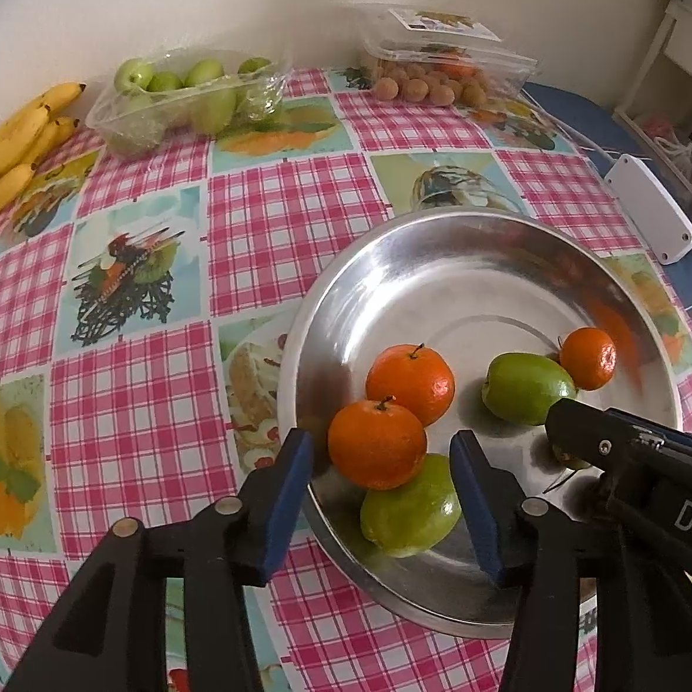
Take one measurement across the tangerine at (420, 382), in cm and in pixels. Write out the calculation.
Physical span ≈ 3.9 cm
Endpoints: (375, 360), (452, 399)
Apparent span = √((452 − 375)² + (399 − 360)²) = 86 px
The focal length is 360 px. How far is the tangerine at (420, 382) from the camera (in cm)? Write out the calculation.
Depth = focal length × physical span ÷ apparent span = 360 × 3.9 ÷ 86 = 16.3 cm
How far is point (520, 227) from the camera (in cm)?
21.0
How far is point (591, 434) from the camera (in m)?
0.109
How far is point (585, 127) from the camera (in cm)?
36.9
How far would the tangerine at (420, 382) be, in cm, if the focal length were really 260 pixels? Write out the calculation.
Depth = focal length × physical span ÷ apparent span = 260 × 3.9 ÷ 86 = 11.8 cm
